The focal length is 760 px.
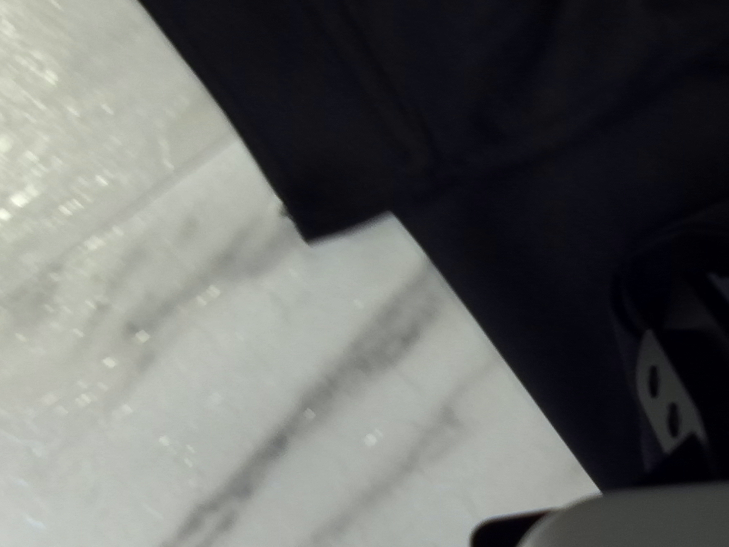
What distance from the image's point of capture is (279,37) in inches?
6.98

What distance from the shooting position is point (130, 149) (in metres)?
0.190

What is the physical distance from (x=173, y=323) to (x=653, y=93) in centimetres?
13.8

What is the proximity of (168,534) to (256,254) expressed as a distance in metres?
0.098

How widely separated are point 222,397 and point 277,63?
0.312 feet

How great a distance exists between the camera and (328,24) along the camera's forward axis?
0.175 meters

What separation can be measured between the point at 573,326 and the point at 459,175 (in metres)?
0.061

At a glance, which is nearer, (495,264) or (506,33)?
(506,33)

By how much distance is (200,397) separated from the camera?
0.218 metres

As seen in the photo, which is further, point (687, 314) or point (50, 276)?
point (50, 276)

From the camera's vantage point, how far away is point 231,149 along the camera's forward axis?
0.192 meters

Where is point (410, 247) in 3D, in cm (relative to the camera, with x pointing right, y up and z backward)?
(1.3, 0.7, -20.6)

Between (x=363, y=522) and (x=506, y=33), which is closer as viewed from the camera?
(x=506, y=33)

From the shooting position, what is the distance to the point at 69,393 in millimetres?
214

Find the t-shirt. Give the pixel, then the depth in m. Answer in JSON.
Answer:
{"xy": [542, 192], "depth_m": 0.198}

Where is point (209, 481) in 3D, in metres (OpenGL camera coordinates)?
(-0.047, -0.063, -0.230)

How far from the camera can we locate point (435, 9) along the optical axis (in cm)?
17.0

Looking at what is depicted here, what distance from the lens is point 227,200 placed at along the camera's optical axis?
19.7cm
